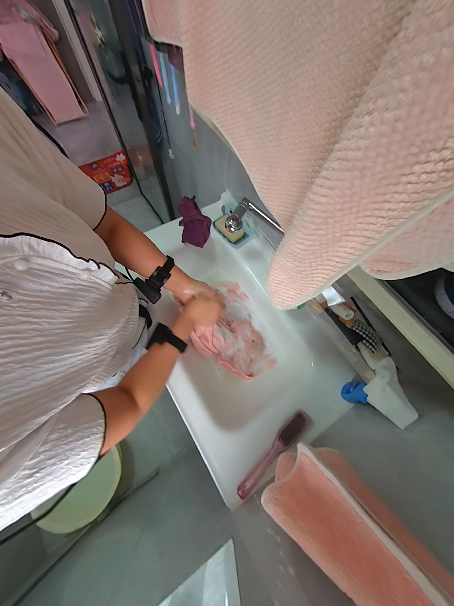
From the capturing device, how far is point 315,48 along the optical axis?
177 millimetres

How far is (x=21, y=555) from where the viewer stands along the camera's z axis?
3.004 ft

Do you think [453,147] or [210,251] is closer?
[453,147]

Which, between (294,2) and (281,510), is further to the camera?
(281,510)

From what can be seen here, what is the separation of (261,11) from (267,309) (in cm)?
57.6

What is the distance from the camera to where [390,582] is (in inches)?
6.05

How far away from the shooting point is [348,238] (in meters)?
0.192

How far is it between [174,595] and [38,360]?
18.93 inches

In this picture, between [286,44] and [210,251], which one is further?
[210,251]

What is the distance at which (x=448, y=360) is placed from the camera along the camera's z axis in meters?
0.244

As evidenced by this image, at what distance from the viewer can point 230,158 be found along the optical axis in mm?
588

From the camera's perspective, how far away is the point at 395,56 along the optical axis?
0.349ft

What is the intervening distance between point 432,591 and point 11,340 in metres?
0.369

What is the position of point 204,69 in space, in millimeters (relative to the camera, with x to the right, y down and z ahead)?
(-34, -354, 296)

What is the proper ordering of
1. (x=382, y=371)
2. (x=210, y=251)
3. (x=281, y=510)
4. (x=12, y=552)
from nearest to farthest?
(x=281, y=510) → (x=382, y=371) → (x=210, y=251) → (x=12, y=552)

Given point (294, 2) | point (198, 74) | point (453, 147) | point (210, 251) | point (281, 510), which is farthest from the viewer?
point (210, 251)

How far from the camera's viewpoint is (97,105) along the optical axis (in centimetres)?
187.4

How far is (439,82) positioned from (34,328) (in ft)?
1.125

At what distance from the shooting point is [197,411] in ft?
1.685

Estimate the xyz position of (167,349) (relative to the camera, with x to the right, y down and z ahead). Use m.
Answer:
(-0.124, 0.096, 0.403)

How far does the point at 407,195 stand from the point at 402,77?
6.8cm

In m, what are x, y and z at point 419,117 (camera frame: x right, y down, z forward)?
(0.113, -0.109, 0.114)

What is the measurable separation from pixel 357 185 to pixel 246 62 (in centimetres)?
25.4
